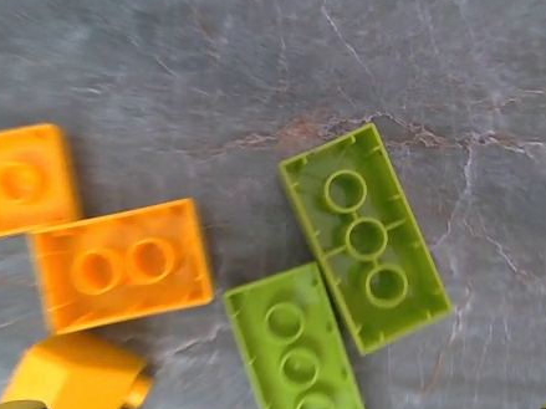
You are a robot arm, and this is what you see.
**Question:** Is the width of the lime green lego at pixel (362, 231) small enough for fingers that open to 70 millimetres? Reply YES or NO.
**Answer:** YES

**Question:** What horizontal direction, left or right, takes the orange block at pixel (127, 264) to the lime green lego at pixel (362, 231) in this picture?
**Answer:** right

